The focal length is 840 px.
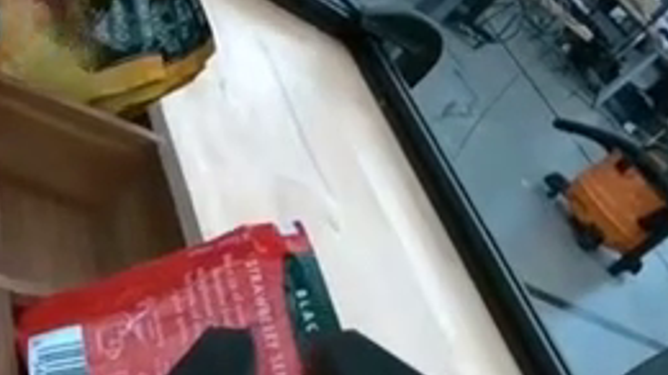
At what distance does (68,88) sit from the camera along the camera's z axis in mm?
254

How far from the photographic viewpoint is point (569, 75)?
485.9 centimetres

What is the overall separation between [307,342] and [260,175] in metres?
0.255

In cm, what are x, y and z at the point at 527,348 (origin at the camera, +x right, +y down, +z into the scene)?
(10.6, 9.0, 48.6)

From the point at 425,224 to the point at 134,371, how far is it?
1.228ft

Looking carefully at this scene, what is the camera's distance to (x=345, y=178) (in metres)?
0.487

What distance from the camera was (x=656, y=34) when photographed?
4.338 m

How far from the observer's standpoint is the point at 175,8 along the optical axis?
0.899 feet

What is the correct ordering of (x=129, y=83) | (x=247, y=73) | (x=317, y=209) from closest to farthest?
(x=129, y=83), (x=317, y=209), (x=247, y=73)

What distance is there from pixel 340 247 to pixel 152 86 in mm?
187

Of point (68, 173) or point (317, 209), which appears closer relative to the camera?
point (68, 173)

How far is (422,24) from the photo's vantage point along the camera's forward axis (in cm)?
68.5

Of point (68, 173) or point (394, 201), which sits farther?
point (394, 201)

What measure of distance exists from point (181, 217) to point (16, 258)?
53 mm

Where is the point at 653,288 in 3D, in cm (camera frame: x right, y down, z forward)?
(140.7, 46.0, 399.7)

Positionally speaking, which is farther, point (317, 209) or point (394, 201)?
point (394, 201)

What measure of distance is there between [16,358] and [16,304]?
1.7cm

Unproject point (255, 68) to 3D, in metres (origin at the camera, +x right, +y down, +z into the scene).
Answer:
(-0.049, -0.072, 0.504)

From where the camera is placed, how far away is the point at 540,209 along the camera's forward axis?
375.7 cm

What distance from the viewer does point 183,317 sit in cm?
17.0

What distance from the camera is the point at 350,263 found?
0.421 metres

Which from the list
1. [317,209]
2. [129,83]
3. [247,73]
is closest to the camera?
[129,83]

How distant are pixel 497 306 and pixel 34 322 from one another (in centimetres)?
37.1
